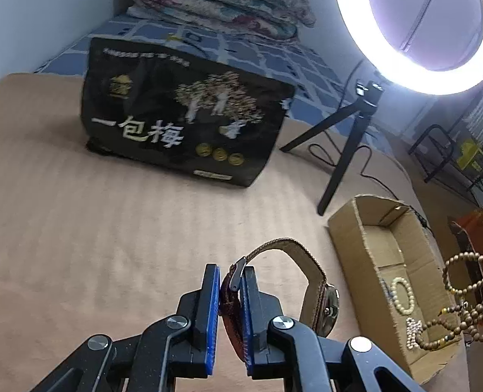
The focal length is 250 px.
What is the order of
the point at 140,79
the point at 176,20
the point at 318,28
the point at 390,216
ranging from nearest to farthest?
the point at 140,79 < the point at 390,216 < the point at 176,20 < the point at 318,28

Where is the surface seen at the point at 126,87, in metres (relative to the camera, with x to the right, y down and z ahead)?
(-0.123, -0.120, 0.241)

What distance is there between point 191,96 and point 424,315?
1.517 ft

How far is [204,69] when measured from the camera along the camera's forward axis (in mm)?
235

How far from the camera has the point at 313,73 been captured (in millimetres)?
910

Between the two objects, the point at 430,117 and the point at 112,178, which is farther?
the point at 430,117

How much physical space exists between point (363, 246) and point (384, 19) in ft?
0.883

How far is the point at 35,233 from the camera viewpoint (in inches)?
7.68

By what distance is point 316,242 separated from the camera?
12.88 inches

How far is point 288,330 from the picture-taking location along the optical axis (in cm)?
7.1

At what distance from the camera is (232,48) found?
2.468 ft

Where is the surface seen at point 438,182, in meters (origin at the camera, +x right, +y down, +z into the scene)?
(1.714, -0.141, 1.724)

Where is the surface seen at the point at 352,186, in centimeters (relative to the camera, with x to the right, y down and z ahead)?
(21.2, -2.0, 45.3)

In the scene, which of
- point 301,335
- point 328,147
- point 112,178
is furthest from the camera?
point 328,147

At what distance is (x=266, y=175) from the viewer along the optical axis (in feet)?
1.231

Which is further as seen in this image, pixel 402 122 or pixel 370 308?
pixel 402 122

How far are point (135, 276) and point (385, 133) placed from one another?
2121mm

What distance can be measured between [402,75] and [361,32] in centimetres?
8.1

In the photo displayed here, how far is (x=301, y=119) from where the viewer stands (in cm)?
56.4

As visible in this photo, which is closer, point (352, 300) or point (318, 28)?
point (352, 300)

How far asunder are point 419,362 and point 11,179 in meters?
0.599

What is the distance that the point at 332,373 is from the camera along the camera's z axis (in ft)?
0.203

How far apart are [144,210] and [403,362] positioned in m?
0.327
